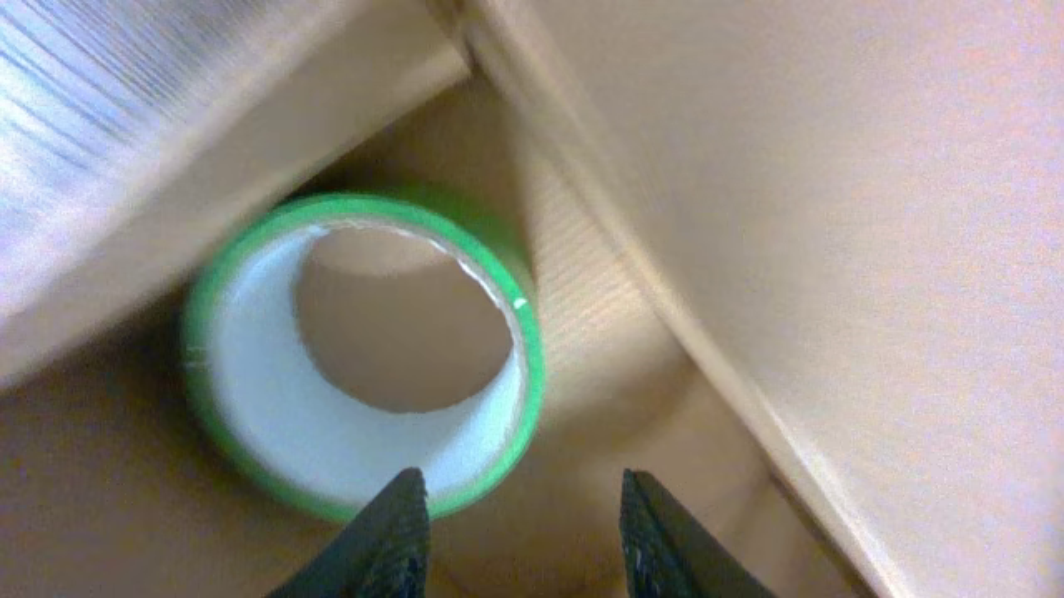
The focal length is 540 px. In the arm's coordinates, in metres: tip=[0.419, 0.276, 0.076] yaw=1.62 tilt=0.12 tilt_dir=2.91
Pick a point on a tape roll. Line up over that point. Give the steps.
Tape roll: at (323, 447)
Where the gripper would land: (521, 383)
Error right in the image ≈ -0.060 m
Error up in the image ≈ -0.030 m
Image right, in the arm's axes = (cos(yaw), sin(yaw)) = (cos(1.62), sin(1.62)) = (-0.049, 0.999)
Image up, in the arm's axes = (-sin(yaw), cos(yaw)) = (-0.999, -0.049)
Move = error right × image right + error up × image up = -0.060 × (-0.049, 0.999) + (-0.030) × (-0.999, -0.049) = (0.033, -0.058) m
Goal = tip + move = (0.419, 0.276) + (0.033, -0.058) = (0.452, 0.218) m
Distance to move = √(0.033² + (-0.058)²) = 0.067 m
Lined up before the move (within 0.02 m)? 0.067 ≥ 0.02, so no
